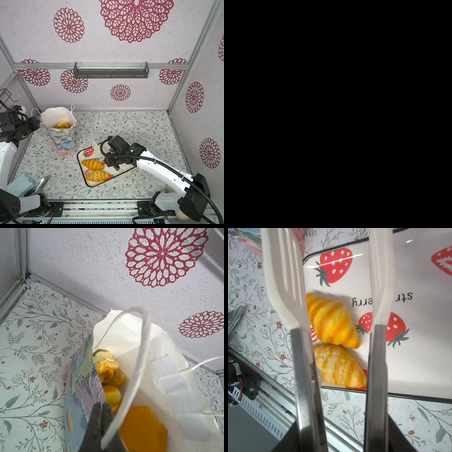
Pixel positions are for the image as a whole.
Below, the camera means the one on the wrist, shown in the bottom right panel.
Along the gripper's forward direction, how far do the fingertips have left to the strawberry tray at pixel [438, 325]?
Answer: 0.127 m.
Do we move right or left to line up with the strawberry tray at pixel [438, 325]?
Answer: Going by the photo, right.
